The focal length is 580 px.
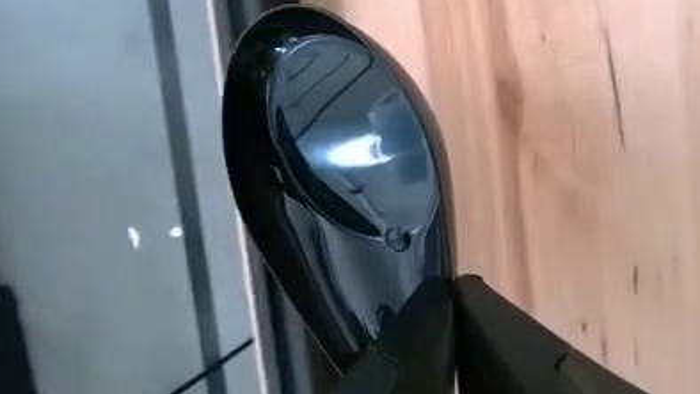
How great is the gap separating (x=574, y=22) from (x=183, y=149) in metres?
1.435

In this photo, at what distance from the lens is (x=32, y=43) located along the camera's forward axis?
1.806 metres

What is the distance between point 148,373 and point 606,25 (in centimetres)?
174.3

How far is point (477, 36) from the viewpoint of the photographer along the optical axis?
0.154 metres

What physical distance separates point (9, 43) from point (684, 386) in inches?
84.25

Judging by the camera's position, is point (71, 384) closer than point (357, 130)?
No

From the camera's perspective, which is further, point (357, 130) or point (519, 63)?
point (519, 63)

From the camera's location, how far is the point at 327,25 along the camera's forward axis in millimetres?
113

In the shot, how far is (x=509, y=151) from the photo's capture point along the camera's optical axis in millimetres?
152

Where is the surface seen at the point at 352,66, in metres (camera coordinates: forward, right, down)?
(0.113, 0.001, -0.025)

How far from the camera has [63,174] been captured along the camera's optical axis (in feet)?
5.873

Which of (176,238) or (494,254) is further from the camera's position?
(176,238)

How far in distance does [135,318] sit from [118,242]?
221mm

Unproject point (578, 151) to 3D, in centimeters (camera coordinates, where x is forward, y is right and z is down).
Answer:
(14.2, 5.8, -1.2)

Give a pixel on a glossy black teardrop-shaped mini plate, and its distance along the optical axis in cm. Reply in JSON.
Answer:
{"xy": [336, 165], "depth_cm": 11.9}

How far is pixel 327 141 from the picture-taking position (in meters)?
0.119

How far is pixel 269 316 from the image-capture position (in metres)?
0.190

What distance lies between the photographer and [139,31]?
154.3cm
